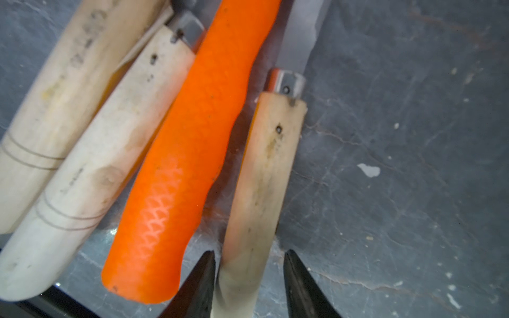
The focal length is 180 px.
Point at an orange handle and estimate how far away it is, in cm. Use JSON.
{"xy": [184, 159], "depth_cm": 6.4}
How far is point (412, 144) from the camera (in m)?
0.085
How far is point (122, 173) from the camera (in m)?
0.074
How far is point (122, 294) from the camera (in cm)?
6.8
